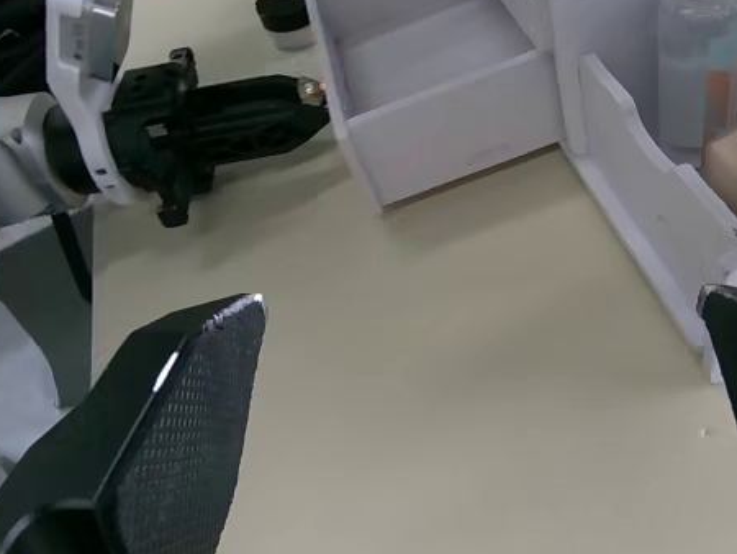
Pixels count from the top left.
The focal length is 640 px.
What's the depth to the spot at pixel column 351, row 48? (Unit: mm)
359 mm
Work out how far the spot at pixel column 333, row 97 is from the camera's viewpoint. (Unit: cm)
27.0 cm
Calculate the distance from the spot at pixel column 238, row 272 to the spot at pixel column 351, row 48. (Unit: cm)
14.7 cm
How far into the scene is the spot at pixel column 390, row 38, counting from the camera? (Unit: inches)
14.0 in
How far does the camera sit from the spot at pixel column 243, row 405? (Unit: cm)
9.4 cm
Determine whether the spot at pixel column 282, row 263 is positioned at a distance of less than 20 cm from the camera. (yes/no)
no
